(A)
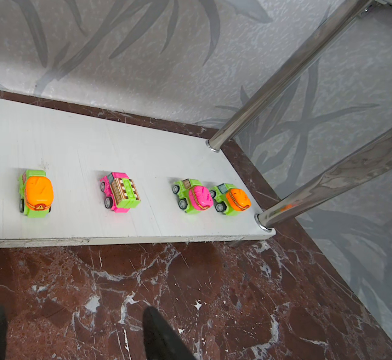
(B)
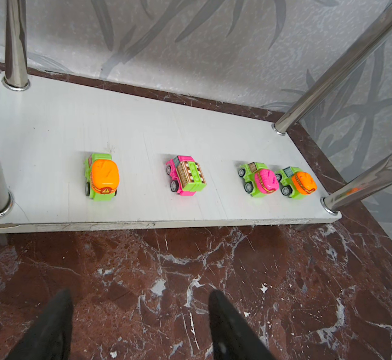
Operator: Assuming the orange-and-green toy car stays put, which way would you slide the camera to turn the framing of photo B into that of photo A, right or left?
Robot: right
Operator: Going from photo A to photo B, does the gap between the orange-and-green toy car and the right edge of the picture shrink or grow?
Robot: shrink
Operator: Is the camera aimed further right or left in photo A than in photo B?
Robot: right
